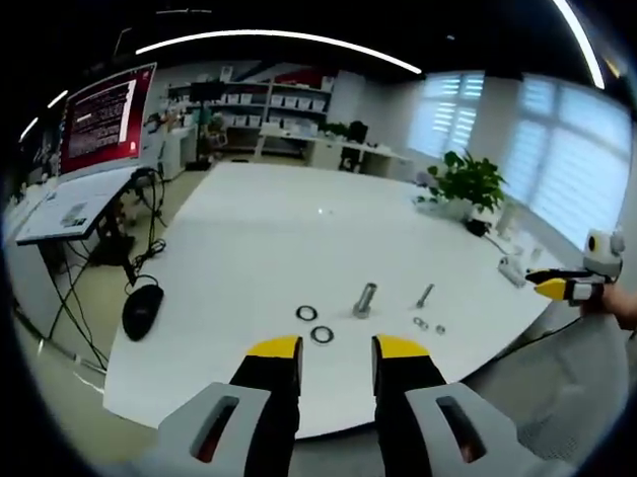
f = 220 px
What depth would a depth sensor at the camera report for the spot at pixel (218, 344)? 260 mm.
the camera and the spot at pixel (434, 166) more than 500 mm apart? Yes.
What is the distance between the spot at pixel (450, 371) and the spot at pixel (218, 344), measured point to point? 372 mm.
I'd like to know the distance between the spot at pixel (286, 125) and the spot at pixel (332, 382). 5335 mm.
What depth would a depth sensor at the camera report for the spot at pixel (286, 125)? 4631 mm.
Give me the range from the camera to the spot at pixel (332, 382). 243 mm.
Is the spot at pixel (334, 111) nearer to the camera than the spot at pixel (450, 371), or the other way round? The spot at pixel (450, 371).
